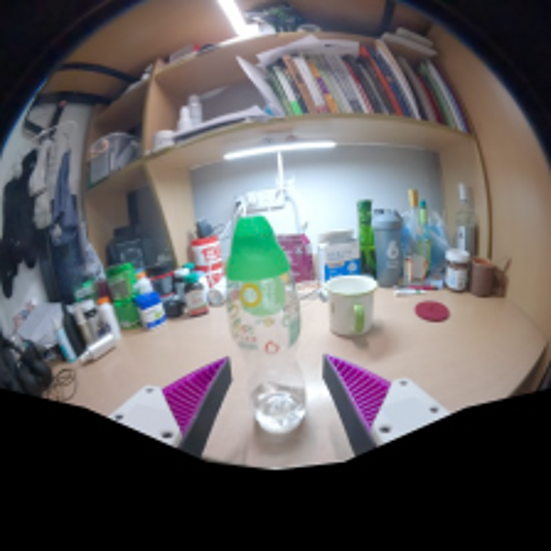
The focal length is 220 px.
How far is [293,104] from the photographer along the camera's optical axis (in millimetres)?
419

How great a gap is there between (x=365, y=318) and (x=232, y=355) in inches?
9.81

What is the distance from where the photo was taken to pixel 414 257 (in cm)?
53.3

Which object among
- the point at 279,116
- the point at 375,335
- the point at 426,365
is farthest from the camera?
the point at 279,116

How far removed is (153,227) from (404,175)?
1.113 m

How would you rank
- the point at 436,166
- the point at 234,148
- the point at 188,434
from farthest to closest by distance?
the point at 436,166 → the point at 234,148 → the point at 188,434

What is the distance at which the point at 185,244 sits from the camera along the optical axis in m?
0.696

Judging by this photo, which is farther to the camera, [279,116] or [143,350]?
[279,116]

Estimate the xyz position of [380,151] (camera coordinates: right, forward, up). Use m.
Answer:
(0.420, 0.687, 0.497)

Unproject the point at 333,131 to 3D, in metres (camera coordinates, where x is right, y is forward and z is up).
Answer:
(0.153, 0.464, 0.379)

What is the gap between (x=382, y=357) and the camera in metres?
0.295

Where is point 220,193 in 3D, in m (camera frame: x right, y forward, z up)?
(-0.232, 0.832, 0.339)

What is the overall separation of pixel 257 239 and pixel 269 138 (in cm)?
44.2

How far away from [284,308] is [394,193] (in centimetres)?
81.7

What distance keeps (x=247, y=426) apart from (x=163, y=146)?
25.11 inches

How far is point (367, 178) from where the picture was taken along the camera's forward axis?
2.403 feet

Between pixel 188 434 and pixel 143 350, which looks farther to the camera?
pixel 143 350

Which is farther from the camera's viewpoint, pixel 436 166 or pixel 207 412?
pixel 436 166

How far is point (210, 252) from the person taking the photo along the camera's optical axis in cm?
68.5

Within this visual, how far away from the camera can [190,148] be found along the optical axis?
47.0cm

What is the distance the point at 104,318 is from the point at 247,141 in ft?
1.945

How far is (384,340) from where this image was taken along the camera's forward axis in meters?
0.337

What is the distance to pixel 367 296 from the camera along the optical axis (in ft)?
1.155
